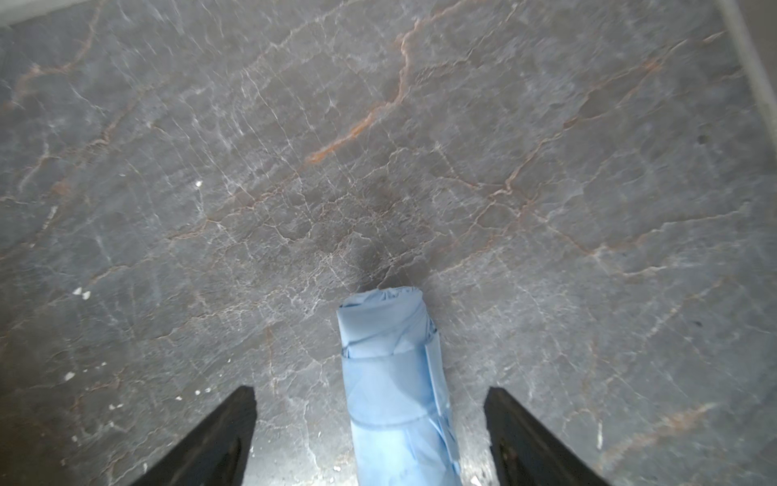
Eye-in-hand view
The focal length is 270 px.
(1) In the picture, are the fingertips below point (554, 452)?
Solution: no
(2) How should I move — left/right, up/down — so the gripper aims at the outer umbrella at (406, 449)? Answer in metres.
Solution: 0.013 right and 0.041 down
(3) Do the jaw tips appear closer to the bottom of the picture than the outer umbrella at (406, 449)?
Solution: no
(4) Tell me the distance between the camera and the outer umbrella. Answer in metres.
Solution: 0.120
